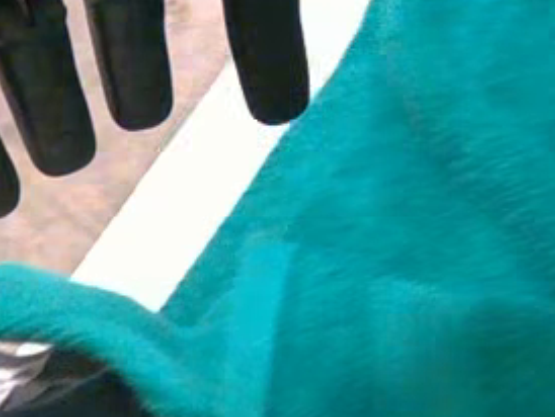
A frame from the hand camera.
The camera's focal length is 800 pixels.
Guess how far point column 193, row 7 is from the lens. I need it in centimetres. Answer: 79 cm
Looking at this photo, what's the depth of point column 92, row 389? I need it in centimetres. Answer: 31 cm
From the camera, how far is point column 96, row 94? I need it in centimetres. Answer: 73 cm
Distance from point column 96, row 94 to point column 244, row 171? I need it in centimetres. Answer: 27 cm
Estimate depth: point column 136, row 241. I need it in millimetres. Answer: 612 mm
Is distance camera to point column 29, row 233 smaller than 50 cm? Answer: No
